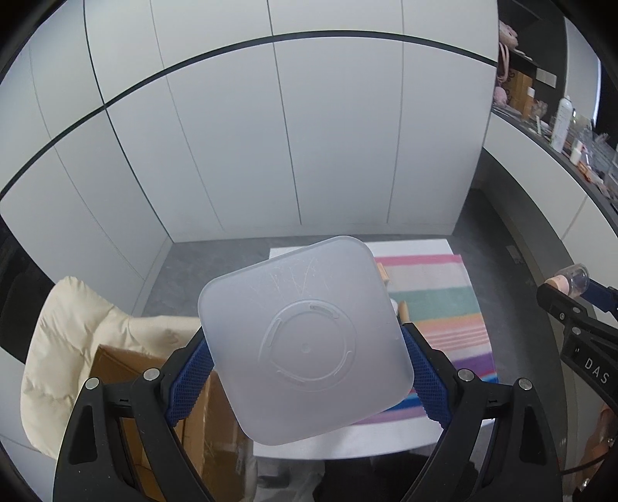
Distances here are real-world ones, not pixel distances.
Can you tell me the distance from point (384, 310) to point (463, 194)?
1.274 metres

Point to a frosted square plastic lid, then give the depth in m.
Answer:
[304,340], 0.096 m

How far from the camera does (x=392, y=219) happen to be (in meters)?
1.216

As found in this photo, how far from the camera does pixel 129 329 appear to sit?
1.599ft

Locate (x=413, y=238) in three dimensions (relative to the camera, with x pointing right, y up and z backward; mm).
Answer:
(611, 131, -1276)

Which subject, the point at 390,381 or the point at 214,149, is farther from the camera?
the point at 214,149

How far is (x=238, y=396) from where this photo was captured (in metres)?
0.090

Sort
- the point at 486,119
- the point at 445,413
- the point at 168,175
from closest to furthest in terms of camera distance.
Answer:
the point at 445,413, the point at 486,119, the point at 168,175

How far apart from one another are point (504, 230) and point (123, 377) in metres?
2.075

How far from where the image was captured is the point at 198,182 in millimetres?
1084

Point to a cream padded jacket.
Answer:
(73, 336)

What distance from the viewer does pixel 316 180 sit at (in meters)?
1.067

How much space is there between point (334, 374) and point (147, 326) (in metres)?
0.574

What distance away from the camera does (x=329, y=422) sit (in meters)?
0.088

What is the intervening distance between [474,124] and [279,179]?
0.955 m

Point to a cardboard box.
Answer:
(126,375)

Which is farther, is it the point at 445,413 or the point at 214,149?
the point at 214,149

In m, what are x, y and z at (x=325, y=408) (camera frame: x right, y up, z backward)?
(0.008, -0.064, -0.090)

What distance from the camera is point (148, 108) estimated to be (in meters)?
0.738

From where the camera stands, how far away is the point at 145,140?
34.27 inches
